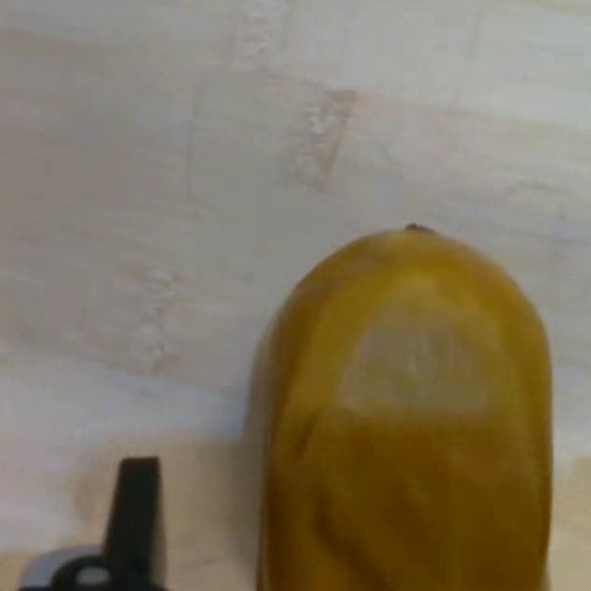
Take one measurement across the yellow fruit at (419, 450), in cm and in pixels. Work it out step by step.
Physical size: about 4.7 cm
Edges: (266, 456), (550, 445)
Size in pixels = sqrt((550 - 266)^2 + (456 - 445)^2) = 284 px
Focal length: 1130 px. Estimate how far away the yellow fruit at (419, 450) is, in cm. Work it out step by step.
Depth = focal length * physical size / size in pixels = 1130 * 4.7 / 284 = 18.7 cm
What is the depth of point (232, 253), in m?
0.247
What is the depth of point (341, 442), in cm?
18.5
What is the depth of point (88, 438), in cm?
24.7
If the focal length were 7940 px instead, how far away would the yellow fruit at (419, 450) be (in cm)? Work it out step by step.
Depth = focal length * physical size / size in pixels = 7940 * 4.7 / 284 = 131.4 cm
